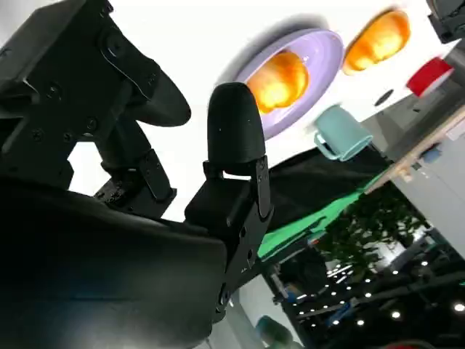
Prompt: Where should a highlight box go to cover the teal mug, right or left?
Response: Right.

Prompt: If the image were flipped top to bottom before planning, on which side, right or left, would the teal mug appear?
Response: Right.

